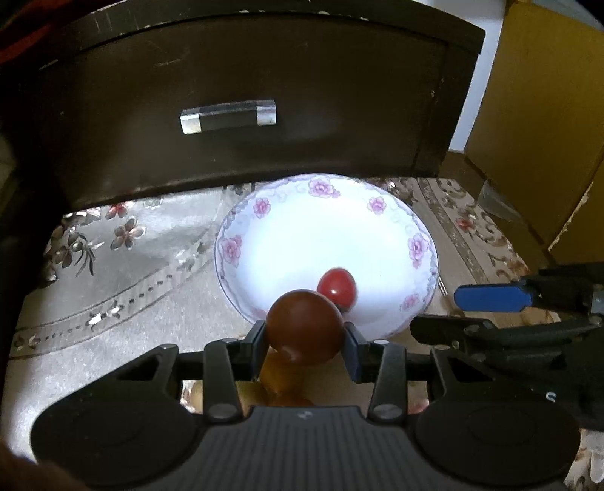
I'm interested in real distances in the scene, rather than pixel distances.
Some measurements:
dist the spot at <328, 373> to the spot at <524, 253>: 74cm
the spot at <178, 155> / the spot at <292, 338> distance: 24cm
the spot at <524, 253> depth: 61cm
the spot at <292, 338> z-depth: 12cm
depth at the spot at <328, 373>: 19cm
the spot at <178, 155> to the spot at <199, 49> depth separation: 8cm
